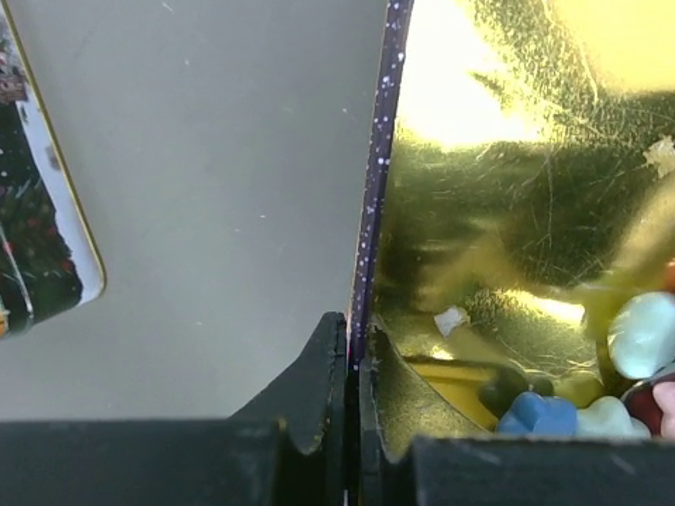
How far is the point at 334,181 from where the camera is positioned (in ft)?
0.73

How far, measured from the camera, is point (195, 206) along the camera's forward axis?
25.1 cm

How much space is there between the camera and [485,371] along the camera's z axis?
0.19m

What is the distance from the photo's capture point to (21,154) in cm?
25.2

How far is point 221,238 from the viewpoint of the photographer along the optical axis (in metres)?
0.25

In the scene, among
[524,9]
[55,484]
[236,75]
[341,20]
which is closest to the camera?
[55,484]

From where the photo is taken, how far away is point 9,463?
0.03 metres

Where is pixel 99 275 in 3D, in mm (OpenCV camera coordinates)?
(-119, 11, 277)

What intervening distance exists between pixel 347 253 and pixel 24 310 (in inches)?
5.55

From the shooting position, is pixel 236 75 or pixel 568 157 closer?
pixel 568 157

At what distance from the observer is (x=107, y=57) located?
9.75 inches

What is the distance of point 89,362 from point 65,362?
18 mm

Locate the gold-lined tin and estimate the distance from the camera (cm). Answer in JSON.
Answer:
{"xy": [526, 102], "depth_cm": 16.9}

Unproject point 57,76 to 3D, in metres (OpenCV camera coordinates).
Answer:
(-0.132, -0.083, 0.260)

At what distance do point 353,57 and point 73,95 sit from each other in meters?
0.14

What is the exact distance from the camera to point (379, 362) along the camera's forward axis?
10.5 cm

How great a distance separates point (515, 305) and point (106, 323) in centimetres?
20.9

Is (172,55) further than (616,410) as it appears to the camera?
Yes
